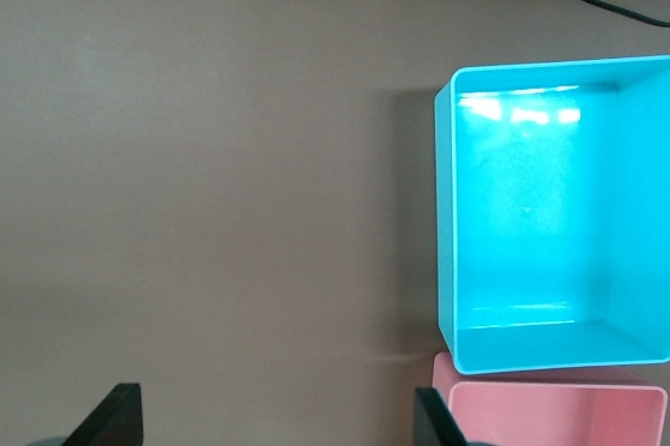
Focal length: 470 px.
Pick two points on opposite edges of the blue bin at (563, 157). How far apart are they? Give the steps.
Physical size ≈ 32.0 cm
Edge pixels: (563, 62), (568, 366)
Apparent size = √((568 − 563)² + (366 − 62)²) = 304 px
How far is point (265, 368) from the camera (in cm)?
60.2
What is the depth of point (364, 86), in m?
0.549
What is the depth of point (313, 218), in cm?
57.3
